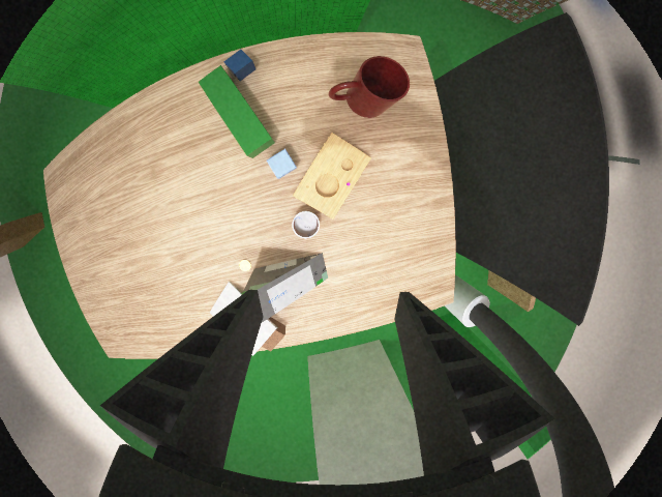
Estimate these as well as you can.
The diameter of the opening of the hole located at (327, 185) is 3.8 cm.
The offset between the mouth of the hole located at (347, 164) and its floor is 0.8 cm.
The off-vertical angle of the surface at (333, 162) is 90 degrees.
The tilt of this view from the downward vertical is 18 degrees.
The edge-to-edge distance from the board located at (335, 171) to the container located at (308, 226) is 0.7 cm.
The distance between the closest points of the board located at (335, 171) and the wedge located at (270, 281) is 6.2 cm.
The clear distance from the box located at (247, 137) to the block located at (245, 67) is 0.7 cm.
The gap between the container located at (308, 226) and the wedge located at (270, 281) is 3.7 cm.
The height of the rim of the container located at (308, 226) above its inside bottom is 1.9 cm.
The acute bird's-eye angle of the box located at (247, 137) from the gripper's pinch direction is 57 degrees.
